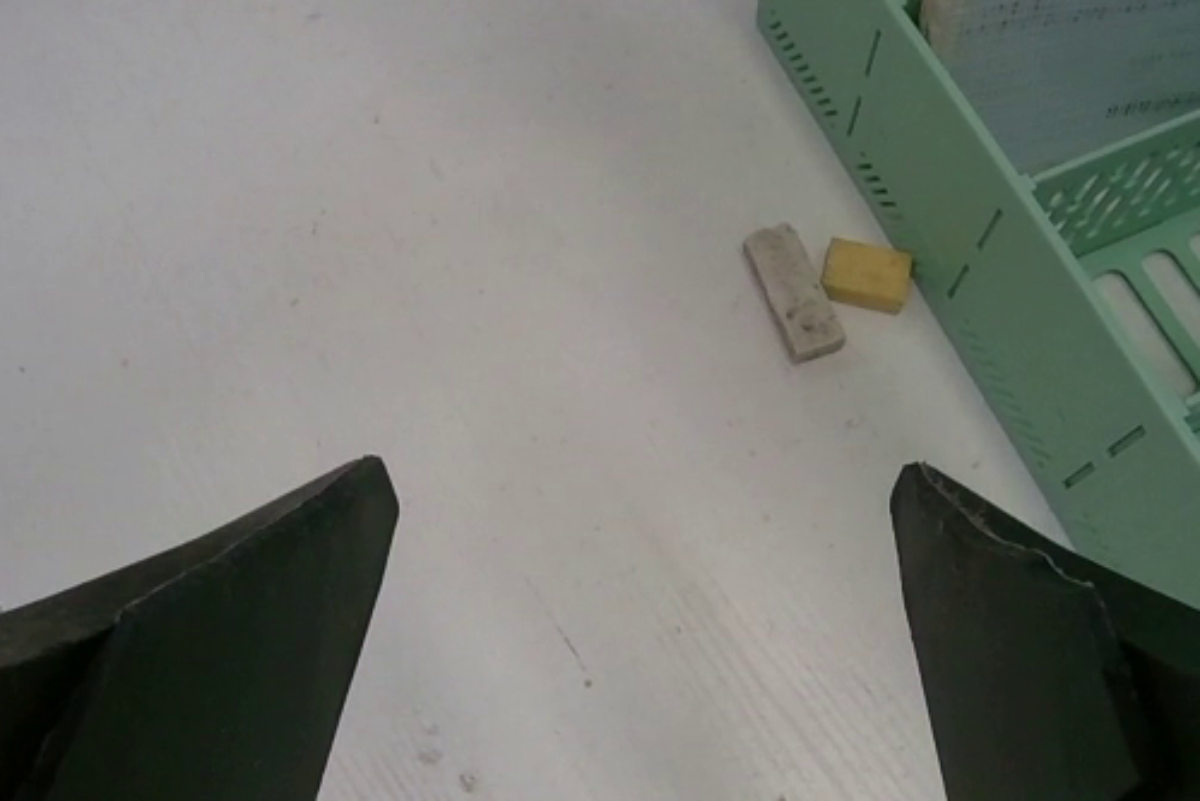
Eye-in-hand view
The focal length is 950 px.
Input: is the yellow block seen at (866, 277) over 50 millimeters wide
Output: No
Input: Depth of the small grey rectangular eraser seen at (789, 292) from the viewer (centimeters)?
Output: About 36 centimeters
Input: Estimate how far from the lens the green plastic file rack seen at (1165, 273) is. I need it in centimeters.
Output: About 38 centimeters
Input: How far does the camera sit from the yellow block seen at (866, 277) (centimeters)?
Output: About 36 centimeters
